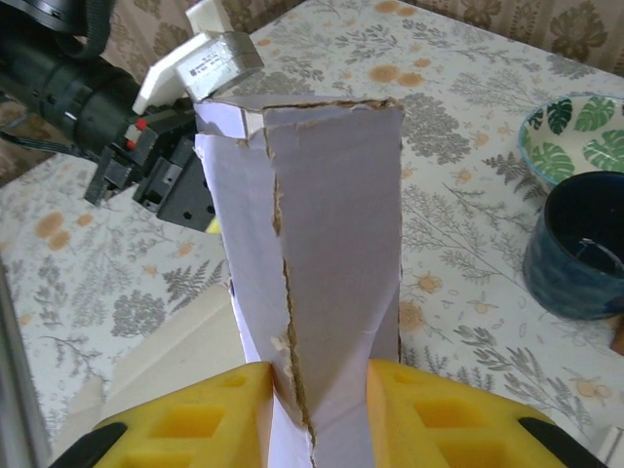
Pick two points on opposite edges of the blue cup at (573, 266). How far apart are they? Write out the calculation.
Real span ≈ 10.9 cm
Opposite edges: (573, 176), (573, 318)
Span in pixels = 318 − 176 = 142 px
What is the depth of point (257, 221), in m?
0.074
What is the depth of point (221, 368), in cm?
34.3
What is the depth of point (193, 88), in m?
0.220
